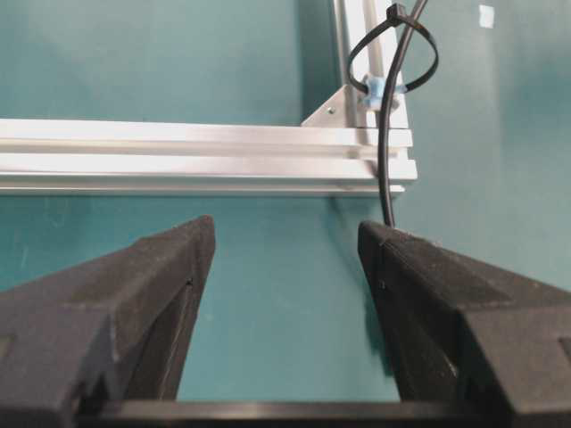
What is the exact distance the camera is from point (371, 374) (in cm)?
29.6

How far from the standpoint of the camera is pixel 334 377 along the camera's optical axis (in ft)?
0.961

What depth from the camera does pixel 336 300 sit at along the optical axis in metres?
0.306

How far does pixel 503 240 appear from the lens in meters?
0.333

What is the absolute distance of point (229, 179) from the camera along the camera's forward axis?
29.3cm

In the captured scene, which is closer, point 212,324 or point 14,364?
point 14,364

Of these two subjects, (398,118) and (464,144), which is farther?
(464,144)

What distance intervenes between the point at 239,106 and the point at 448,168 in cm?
13.1

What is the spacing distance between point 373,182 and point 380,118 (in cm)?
3.5

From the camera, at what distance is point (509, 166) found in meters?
0.351

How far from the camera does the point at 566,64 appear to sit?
1.263 ft

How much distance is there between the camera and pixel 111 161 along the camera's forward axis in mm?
282

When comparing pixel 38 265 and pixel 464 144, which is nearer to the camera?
pixel 38 265

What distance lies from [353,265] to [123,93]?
0.163 metres

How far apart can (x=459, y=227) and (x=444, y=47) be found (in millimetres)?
125

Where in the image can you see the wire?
(385, 160)

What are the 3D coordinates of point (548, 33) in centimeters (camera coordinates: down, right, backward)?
(-12.3, 18.9, -39.1)

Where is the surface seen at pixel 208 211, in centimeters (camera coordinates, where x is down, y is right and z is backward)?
(0.1, -3.7, -31.1)
